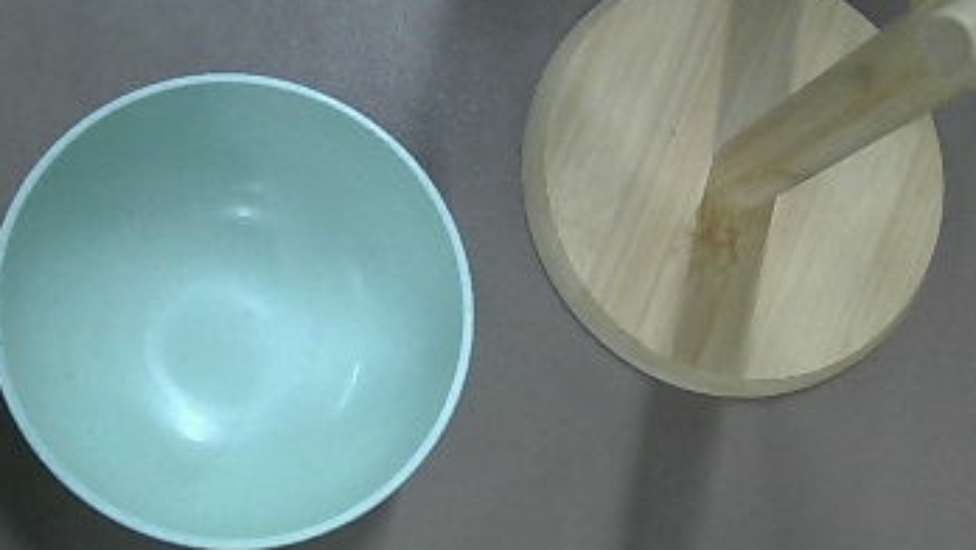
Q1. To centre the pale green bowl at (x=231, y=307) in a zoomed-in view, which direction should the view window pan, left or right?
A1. left

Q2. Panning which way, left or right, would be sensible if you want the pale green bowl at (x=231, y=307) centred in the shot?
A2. left

